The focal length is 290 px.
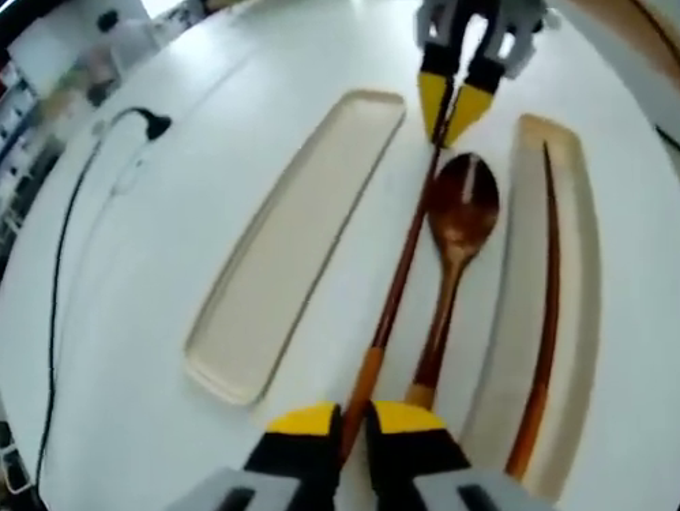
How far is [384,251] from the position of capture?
148 mm

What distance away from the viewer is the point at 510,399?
0.101 meters

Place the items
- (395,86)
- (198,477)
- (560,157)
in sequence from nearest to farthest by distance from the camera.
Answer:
(198,477), (560,157), (395,86)

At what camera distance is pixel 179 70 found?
0.392 m

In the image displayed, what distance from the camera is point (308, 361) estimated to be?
12.9cm

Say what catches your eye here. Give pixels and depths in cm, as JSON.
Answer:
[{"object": "empty tray", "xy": [297, 237], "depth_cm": 16.1}, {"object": "white table", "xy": [143, 295], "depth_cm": 16.7}, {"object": "spoon", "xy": [451, 248], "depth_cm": 13.3}]

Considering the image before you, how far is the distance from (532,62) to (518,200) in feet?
0.850

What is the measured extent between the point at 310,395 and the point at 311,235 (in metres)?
0.086

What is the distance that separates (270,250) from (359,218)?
0.175 feet

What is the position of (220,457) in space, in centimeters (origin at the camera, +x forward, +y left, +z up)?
(11.3, 6.6, -10.4)

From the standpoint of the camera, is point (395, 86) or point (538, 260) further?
point (395, 86)

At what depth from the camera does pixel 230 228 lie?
0.175 metres

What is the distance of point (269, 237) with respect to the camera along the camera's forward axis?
0.164m

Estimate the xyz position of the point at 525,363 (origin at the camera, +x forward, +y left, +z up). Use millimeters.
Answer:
(107, -87, -50)

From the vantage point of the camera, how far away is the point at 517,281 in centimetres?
12.6

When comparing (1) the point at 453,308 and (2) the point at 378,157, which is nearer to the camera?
(1) the point at 453,308

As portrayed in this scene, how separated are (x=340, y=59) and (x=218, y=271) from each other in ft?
0.851

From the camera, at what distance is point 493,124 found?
180mm
